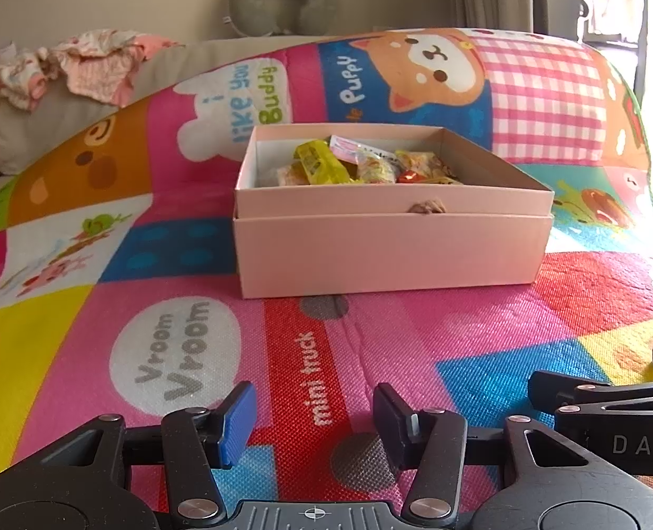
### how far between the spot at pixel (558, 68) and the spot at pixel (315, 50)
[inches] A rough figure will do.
approx. 14 in

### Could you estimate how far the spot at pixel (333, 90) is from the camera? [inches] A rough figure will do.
approx. 18 in

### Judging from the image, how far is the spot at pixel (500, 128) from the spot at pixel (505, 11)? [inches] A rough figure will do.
approx. 19 in

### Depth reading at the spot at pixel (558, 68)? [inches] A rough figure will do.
approx. 18 in

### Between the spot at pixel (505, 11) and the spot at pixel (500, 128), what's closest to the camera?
the spot at pixel (500, 128)

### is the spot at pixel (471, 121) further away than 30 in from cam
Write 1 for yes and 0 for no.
0

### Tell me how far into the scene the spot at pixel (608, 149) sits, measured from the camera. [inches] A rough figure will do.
approx. 18 in

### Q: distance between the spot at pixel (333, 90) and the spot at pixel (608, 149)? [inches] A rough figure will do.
approx. 16 in

